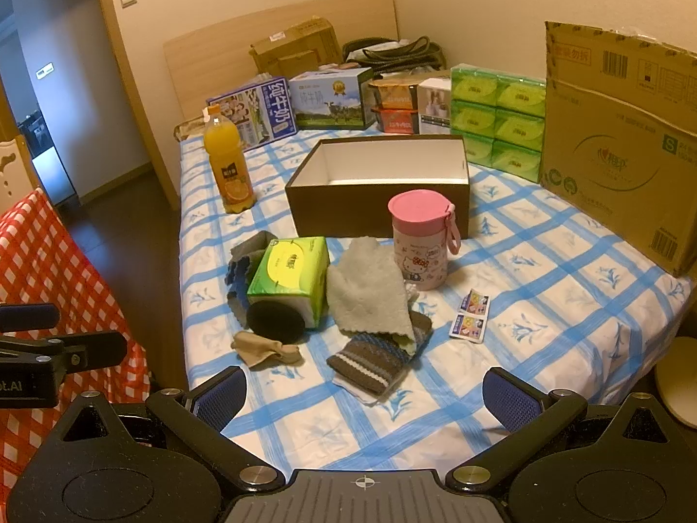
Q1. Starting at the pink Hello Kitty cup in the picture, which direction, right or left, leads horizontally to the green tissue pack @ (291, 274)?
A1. left

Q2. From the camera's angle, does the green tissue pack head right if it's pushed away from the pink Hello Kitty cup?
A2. no

